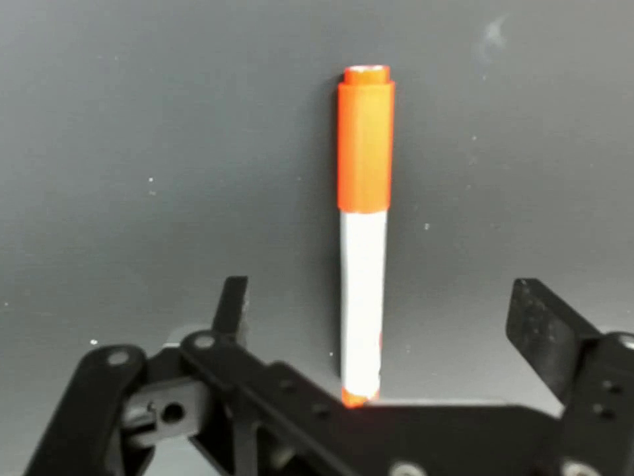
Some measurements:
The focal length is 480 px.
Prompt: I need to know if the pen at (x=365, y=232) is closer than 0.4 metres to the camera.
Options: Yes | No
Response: Yes

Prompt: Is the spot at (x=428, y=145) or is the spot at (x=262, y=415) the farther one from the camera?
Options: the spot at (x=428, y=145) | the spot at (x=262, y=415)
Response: the spot at (x=428, y=145)

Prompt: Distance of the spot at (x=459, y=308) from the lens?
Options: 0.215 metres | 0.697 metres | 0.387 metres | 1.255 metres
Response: 0.215 metres

